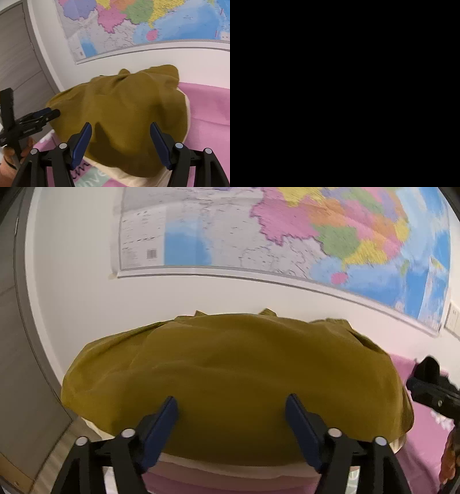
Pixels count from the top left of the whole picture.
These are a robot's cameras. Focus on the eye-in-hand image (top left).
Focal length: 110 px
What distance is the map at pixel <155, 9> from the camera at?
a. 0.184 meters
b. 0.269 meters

a

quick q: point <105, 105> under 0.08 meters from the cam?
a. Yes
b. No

b

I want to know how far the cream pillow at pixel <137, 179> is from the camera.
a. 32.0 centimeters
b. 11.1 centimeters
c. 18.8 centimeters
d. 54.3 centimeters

b

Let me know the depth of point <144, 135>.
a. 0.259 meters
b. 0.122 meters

b

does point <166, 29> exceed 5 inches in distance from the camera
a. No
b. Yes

b

